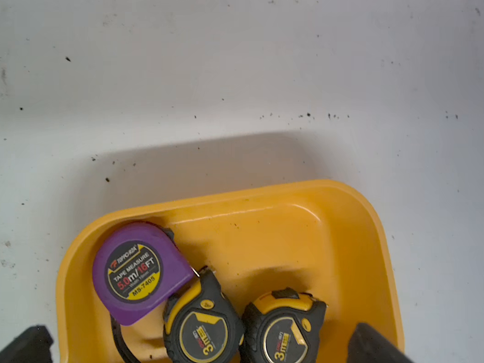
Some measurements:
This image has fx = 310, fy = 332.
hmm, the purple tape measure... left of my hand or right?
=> Left.
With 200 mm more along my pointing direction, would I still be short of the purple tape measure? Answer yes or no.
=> No.
